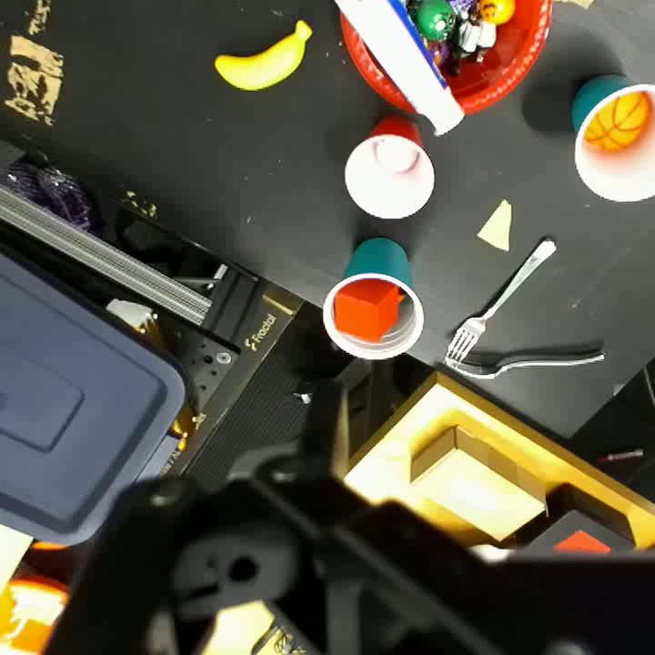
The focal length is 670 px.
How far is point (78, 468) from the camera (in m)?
0.70
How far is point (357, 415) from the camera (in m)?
1.41
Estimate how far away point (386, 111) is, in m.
0.66
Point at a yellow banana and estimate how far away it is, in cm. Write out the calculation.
Position in the image: (253, 71)
Endpoints: (224, 79), (304, 44)
Size in pixels = √((304 - 224)² + (79 - 44)²) = 87 px
Actual size ≈ 8.2 cm
Depth = focal length · actual size / size in pixels = 670 · 8.2 / 87 = 63.1 cm
